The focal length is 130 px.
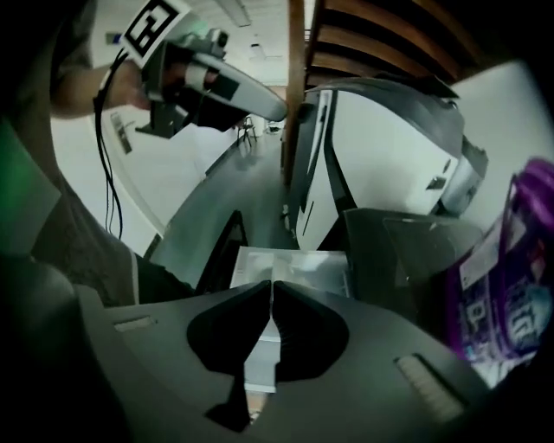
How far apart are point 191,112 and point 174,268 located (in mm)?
1221

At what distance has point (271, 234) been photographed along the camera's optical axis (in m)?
1.13

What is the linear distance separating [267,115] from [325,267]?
0.630 feet

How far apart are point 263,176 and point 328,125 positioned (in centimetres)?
150.4

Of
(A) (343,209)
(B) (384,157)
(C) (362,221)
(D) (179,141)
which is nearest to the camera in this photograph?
(C) (362,221)

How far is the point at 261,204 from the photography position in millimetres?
1394

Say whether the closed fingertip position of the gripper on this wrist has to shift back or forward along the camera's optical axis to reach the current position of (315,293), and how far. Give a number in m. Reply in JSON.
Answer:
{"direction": "back", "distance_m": 0.029}

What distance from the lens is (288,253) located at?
163 millimetres

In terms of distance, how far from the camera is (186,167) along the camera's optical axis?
1435mm

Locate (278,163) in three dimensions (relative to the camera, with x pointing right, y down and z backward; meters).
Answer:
(0.059, -0.888, -2.083)

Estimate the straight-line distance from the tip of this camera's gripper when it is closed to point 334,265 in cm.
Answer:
10.3

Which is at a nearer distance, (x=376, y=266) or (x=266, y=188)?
(x=376, y=266)

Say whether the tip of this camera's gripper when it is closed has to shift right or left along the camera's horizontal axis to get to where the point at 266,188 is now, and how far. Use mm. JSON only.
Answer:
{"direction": "left", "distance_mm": 100}

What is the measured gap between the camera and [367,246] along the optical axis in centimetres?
12.1

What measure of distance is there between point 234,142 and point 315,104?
289.6cm

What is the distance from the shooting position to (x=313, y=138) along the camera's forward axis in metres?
0.48

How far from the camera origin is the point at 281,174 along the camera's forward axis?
182.7 cm

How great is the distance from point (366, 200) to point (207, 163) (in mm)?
2184

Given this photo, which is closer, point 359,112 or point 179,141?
point 359,112

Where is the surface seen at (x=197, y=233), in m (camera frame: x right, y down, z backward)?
(-0.737, 0.153, -1.144)

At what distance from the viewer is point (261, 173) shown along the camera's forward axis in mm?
1864

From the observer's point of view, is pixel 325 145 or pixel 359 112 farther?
pixel 325 145

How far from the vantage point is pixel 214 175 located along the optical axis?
187.1 cm

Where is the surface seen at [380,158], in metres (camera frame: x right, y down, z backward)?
(0.263, -0.146, -0.257)

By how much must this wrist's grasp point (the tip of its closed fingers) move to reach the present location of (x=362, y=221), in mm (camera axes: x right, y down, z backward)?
(114, -48, -36)

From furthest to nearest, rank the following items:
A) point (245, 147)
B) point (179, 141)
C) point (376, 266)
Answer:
point (245, 147), point (179, 141), point (376, 266)

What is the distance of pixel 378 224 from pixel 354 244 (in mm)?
52
